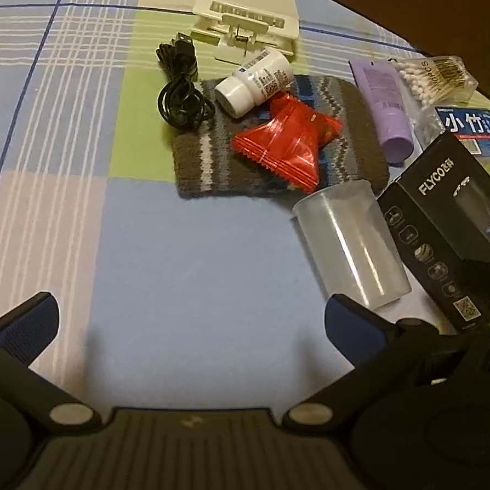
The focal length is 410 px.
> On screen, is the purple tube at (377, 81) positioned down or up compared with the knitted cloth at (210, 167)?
up
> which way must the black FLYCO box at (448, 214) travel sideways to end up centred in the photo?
left
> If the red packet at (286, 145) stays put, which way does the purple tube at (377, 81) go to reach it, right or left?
left
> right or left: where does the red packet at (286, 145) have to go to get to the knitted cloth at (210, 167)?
left
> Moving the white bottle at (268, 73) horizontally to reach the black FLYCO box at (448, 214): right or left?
right
